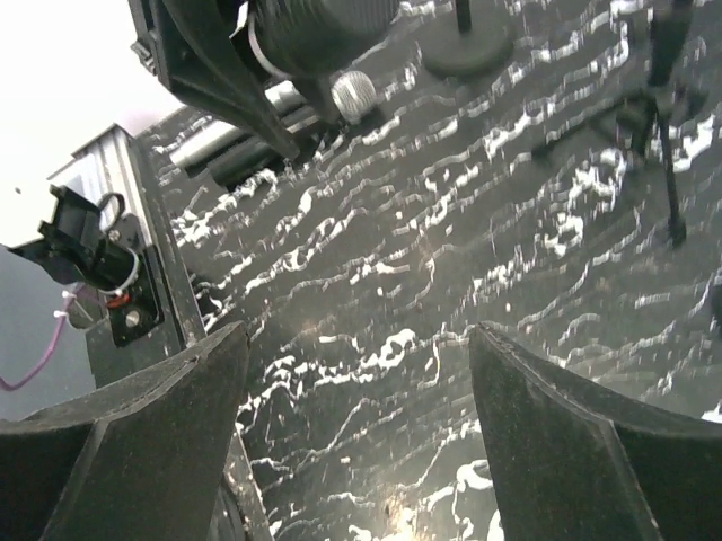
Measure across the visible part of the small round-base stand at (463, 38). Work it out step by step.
True size ≈ 11.8 cm
Opposite edges: (422, 38), (513, 38)
Size in the image = 513 - 422 = 91 px
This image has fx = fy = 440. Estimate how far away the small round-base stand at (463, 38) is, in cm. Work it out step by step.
Depth = focal length · true size / size in the image = 440 · 11.8 / 91 = 57.1 cm
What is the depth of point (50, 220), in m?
0.45
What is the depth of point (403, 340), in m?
0.42
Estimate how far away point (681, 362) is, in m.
0.34
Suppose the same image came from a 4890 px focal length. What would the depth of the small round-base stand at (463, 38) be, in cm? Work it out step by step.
Depth = focal length · true size / size in the image = 4890 · 11.8 / 91 = 634.1 cm
